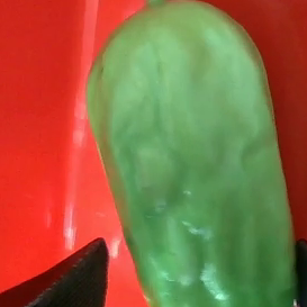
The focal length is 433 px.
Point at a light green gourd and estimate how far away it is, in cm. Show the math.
Pixel: (190, 164)
Opposite edges: (111, 190), (277, 140)
Apparent size = √((277 − 111)² + (190 − 140)²) = 173 px
Actual size ≈ 4.6 cm
Depth = focal length × actual size / apparent size = 433 × 4.6 / 173 = 11.5 cm
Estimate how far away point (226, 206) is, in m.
0.110
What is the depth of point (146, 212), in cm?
11.4
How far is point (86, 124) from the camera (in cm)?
15.1
